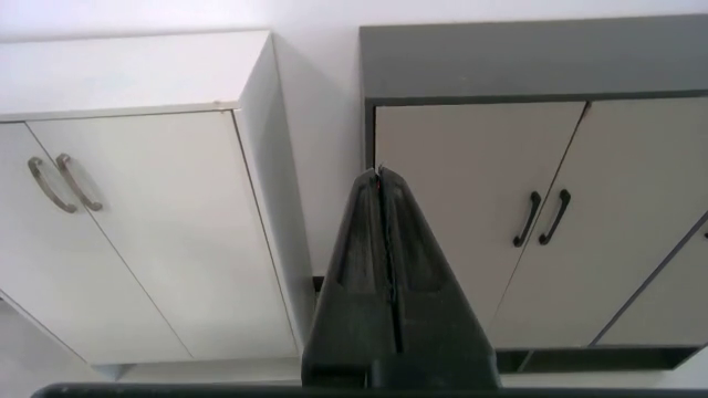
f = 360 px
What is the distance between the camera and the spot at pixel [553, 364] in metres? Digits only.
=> 1.123
